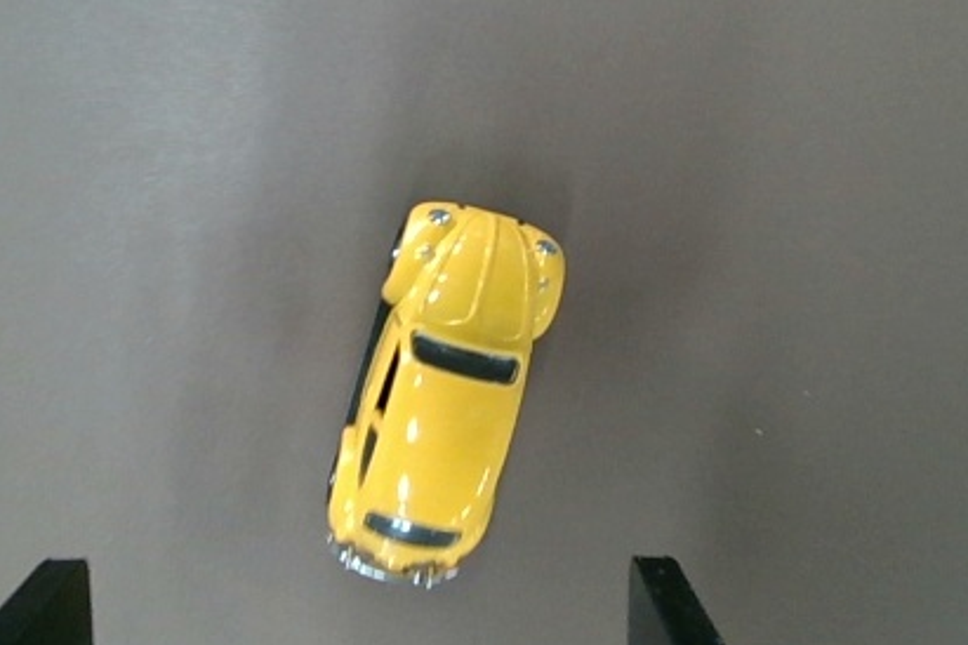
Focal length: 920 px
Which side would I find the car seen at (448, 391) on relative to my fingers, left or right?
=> right
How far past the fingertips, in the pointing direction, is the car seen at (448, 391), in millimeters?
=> approximately 58 millimeters
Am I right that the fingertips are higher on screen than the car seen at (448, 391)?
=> no
